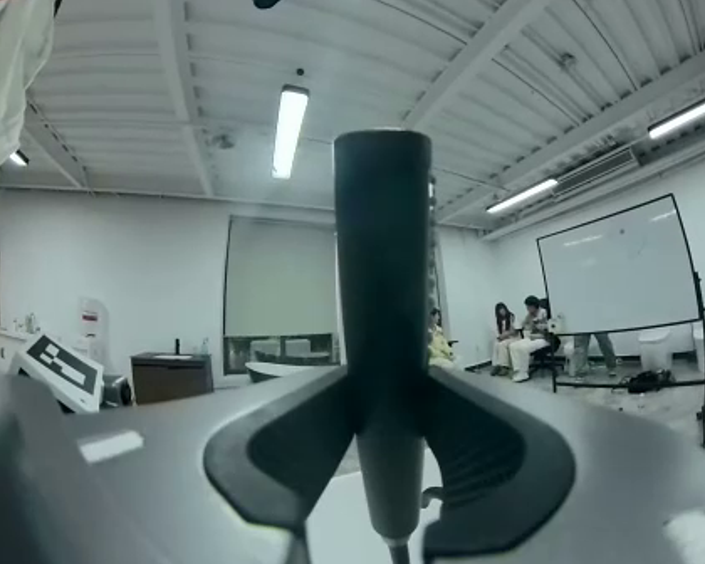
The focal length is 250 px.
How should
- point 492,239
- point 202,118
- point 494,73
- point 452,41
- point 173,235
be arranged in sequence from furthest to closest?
point 492,239 > point 173,235 > point 202,118 > point 494,73 > point 452,41

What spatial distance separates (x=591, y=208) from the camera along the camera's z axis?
256.0 centimetres

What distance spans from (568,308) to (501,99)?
1859 millimetres

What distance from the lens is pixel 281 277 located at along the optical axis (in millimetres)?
3415

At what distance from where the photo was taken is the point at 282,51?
1240mm

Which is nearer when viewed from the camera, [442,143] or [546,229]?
[442,143]

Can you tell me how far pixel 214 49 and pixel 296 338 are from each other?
10.396 ft

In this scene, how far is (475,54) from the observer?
3.416ft

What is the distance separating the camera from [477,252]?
435.5cm

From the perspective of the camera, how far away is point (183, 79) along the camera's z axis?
125.7 cm

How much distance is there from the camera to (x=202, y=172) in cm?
237.6

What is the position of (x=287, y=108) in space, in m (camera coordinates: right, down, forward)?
(-0.460, -1.113, 1.411)

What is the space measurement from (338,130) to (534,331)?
3.584 metres

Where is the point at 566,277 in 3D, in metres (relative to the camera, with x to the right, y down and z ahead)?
(1.715, 0.020, 1.607)

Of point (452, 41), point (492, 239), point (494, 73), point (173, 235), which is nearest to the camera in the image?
point (452, 41)

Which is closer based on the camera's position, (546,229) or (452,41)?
(452,41)

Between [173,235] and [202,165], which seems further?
[173,235]

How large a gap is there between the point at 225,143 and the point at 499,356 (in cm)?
423.3

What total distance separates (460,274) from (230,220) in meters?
3.733

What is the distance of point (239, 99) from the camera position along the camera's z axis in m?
1.655

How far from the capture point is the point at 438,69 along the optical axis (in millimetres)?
1344

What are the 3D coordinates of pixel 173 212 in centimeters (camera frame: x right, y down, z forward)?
(-236.5, -82.7, 293.9)

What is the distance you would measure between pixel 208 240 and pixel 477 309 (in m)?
4.309
